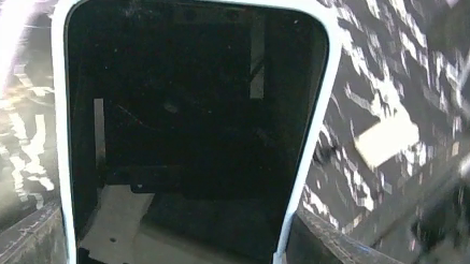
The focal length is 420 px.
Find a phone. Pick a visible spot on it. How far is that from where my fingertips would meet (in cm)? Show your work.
Where the fingertips would meet: at (178, 213), depth ≈ 14.9 cm
Phone: at (195, 84), depth ≈ 12.7 cm
Forward = object depth - fingertip depth = 12.7 - 14.9 = -2.2 cm
Right of the fingertips ≈ 0.5 cm
Down from the fingertips ≈ -4.2 cm
Total distance = √(forward² + right² + down²) = √((-2.2)² + 0.5² + (-4.2)²) = 4.8 cm
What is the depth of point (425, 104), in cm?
53.5
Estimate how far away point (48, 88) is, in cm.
35.5
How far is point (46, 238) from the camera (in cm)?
11.8
